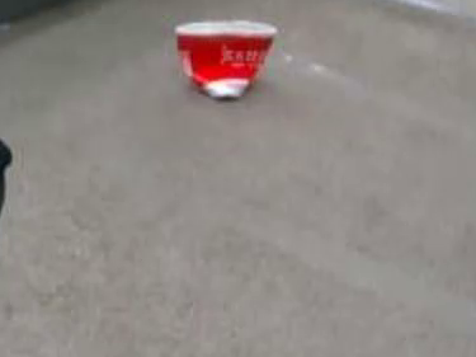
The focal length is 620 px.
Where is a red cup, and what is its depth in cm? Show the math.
Location: (225, 52)
Endpoints: (182, 59), (264, 59)
Apparent span = 264 - 182 = 82 px
Physical span: about 12.8 cm
Distance = focal length * physical span / apparent span = 620 * 12.8 / 82 = 96.8 cm
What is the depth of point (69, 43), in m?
1.082
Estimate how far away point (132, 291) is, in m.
0.634
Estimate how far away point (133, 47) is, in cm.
109.2
